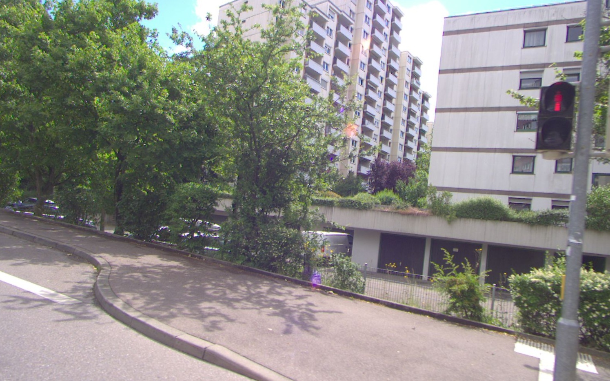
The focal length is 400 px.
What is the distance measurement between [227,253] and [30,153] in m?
8.65

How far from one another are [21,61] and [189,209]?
23.0 feet

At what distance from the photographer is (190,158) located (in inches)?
431

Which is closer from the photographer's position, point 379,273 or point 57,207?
point 57,207

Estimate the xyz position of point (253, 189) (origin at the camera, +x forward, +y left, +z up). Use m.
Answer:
(9.23, 1.18, 0.00)

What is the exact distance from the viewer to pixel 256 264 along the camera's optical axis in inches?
355

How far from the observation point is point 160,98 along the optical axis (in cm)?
1010

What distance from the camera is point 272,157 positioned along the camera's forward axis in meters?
9.36

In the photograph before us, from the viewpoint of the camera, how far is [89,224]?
1373 centimetres

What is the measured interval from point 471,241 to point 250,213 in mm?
13961

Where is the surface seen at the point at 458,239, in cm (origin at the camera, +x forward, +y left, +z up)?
(1939, -749, -229)

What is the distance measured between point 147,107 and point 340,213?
45.8 feet

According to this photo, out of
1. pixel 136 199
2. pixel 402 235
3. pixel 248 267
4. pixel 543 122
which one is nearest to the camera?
pixel 543 122

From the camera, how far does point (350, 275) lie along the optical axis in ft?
26.2

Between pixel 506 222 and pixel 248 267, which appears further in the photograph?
pixel 506 222

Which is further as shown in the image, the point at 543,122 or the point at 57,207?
the point at 57,207

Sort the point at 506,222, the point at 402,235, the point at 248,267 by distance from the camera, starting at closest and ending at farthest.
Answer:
the point at 248,267, the point at 506,222, the point at 402,235

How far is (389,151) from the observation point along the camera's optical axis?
257 feet

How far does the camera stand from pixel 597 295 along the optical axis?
5.35m

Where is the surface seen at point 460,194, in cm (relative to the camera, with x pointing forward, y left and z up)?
(2779, -1089, -28)

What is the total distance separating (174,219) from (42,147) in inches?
255

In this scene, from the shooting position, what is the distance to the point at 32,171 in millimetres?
17145

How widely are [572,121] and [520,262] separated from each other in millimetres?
17981
